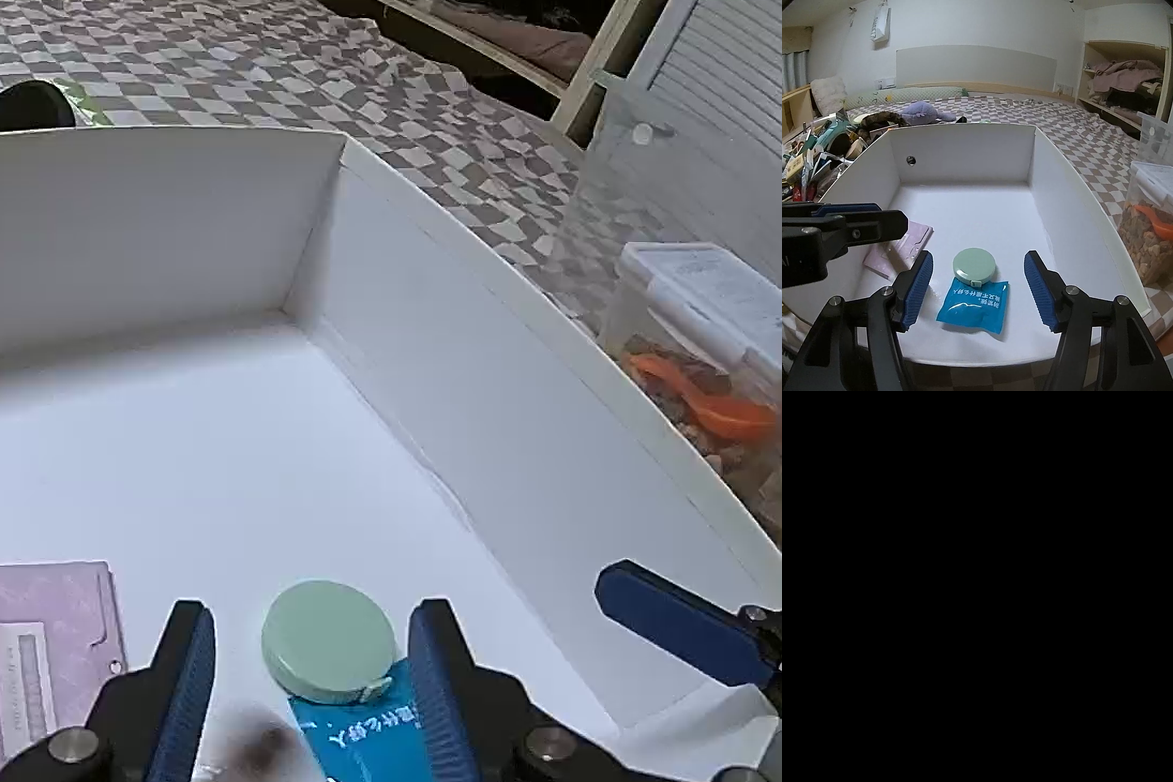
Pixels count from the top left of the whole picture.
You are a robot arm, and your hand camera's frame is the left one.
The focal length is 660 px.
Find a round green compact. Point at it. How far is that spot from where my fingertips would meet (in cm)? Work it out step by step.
Where the fingertips would meet: at (305, 624), depth: about 13.1 cm
Round green compact: at (330, 643), depth: about 22.9 cm
Ahead = object depth - fingertip depth = 22.9 - 13.1 = 9.8 cm
Right of the fingertips: about 0.9 cm
Down from the fingertips: about 3.3 cm
Straight-line distance = sqrt(ahead^2 + right^2 + down^2) = sqrt(9.8^2 + 0.9^2 + 3.3^2) = 10.4 cm
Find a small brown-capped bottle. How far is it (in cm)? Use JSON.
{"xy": [255, 774], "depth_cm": 20.2}
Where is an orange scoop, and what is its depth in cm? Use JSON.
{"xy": [731, 417], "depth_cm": 30.6}
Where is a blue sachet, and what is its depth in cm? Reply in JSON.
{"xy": [378, 758], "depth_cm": 20.4}
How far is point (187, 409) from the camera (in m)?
0.31
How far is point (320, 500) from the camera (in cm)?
29.6
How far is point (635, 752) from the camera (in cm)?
22.4
